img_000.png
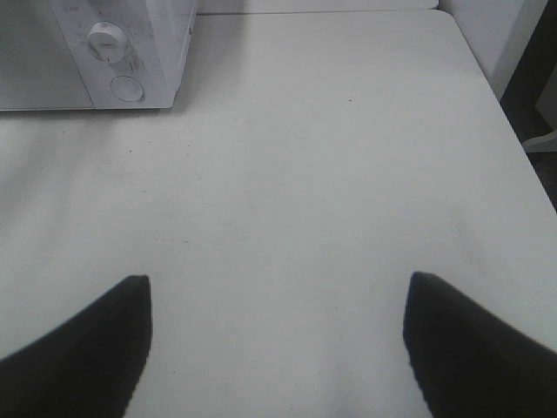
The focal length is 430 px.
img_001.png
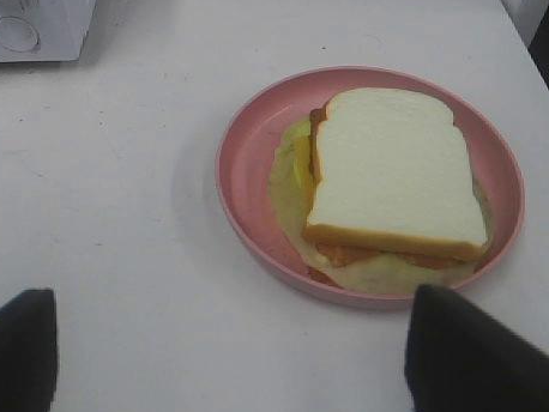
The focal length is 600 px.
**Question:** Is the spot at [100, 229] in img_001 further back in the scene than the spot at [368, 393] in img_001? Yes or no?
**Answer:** yes

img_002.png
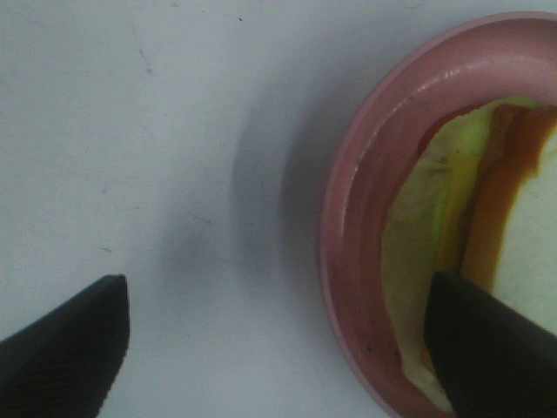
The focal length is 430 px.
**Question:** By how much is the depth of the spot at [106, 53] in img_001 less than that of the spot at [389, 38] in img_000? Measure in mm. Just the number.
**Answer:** 107

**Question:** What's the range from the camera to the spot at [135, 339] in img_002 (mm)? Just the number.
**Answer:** 190

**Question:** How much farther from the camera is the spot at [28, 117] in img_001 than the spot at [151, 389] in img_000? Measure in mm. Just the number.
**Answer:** 142

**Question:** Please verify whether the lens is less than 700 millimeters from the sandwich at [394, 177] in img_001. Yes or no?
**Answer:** yes

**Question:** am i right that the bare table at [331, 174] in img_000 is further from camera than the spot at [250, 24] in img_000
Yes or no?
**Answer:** no

